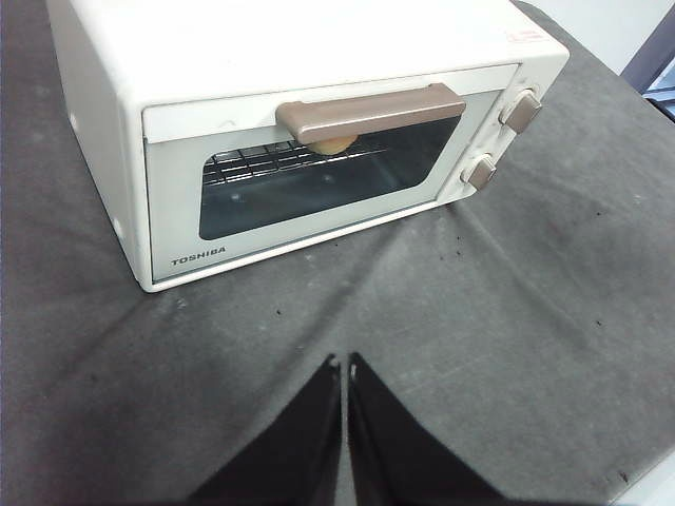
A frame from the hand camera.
Horizontally, the handle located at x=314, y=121 is offset from the gripper to the left.
The axial distance from the jaws to the handle is 6.5 inches.
